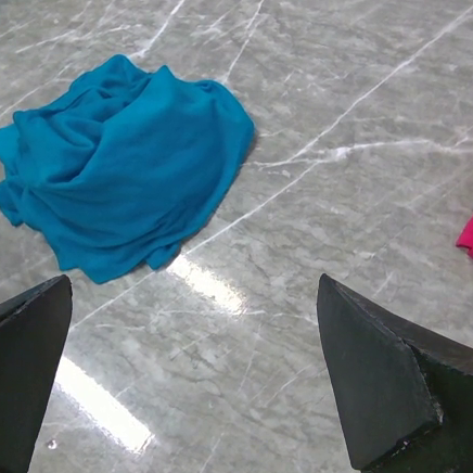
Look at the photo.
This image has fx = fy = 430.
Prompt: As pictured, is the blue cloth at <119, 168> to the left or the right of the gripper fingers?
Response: left

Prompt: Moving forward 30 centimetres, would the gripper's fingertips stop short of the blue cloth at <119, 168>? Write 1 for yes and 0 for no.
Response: 0

